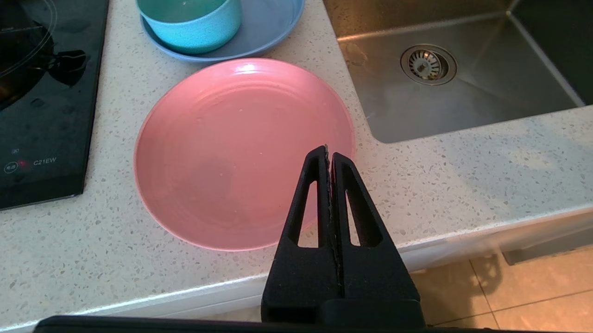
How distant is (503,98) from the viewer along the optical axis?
22.13 inches

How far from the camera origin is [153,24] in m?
0.31

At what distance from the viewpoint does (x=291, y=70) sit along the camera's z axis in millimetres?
313

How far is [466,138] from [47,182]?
0.40 m

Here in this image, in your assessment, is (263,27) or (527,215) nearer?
(527,215)

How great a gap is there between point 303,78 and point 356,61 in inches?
14.58

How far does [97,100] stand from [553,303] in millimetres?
1112

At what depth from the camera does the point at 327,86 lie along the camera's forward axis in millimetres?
297

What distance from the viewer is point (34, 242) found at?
0.26m

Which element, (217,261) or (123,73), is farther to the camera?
(123,73)

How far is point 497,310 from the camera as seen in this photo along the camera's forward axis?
809 millimetres

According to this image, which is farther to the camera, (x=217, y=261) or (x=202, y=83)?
(x=202, y=83)

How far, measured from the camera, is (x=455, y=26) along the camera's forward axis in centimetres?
67.3

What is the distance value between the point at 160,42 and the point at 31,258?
0.794ft

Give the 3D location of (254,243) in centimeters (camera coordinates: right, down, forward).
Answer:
(-3.4, 5.7, 23.3)

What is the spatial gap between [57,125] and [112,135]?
0.06m

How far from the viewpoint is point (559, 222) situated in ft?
0.93

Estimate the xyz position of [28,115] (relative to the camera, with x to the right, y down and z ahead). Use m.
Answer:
(-0.285, -0.057, 0.318)

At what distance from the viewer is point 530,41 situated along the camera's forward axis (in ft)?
2.10

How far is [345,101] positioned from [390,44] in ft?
1.38

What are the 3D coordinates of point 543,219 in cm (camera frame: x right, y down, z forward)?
(21.5, 4.4, 26.4)
